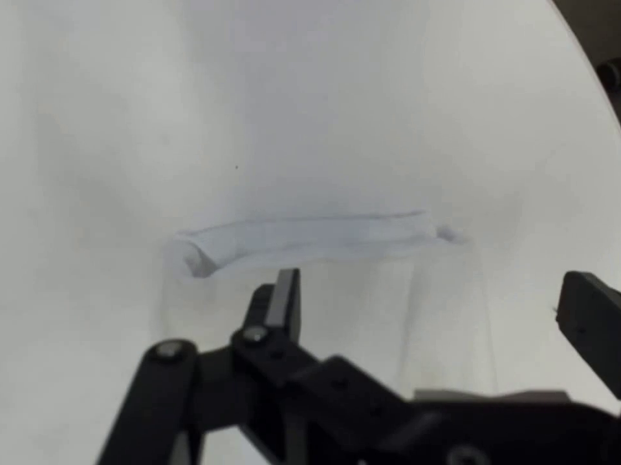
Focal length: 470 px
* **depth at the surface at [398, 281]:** 27 centimetres
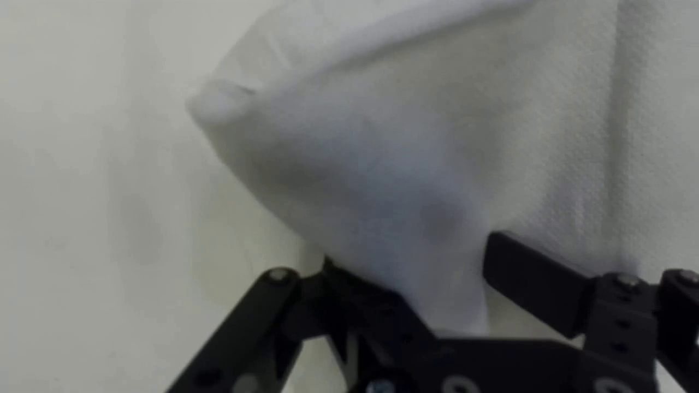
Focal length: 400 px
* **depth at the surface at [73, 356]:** 21 centimetres
